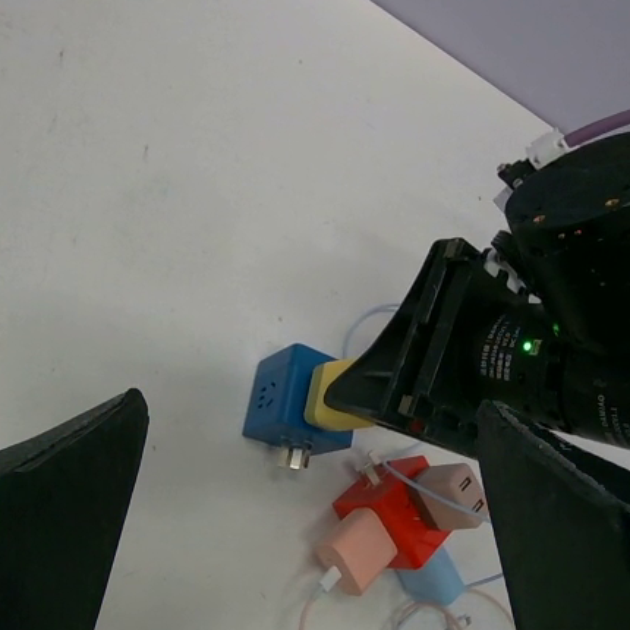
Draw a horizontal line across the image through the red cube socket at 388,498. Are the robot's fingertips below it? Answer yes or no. No.
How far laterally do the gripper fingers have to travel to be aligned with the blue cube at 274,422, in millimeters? Best guess: 34 mm left.
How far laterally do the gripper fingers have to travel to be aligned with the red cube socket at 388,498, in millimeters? Best guess: 44 mm right.
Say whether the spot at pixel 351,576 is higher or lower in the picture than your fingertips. In the picture, the spot at pixel 351,576 appears lower than the fingertips.
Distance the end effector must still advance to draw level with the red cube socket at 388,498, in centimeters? Roughly 9.0 cm.
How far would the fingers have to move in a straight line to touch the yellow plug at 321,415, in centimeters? Estimated at 21.0 cm.
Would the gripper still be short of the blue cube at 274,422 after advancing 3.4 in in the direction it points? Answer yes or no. Yes.
